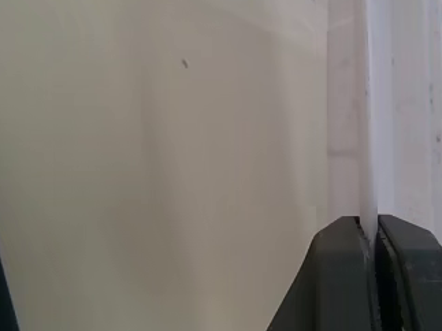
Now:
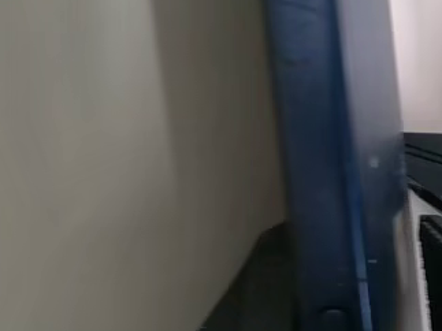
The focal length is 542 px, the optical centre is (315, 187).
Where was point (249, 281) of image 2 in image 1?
on the gripper
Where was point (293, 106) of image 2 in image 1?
moved
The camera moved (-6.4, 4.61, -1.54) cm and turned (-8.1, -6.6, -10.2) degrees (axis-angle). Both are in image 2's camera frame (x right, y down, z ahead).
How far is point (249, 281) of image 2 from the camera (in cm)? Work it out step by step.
Match in image 1: it moves with the camera, so can't triangulate
Depth by eye ~ 7.8 cm
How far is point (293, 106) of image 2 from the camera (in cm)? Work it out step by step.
Match in image 1: it moved, so can't triangulate
Depth by eye ~ 6.1 cm
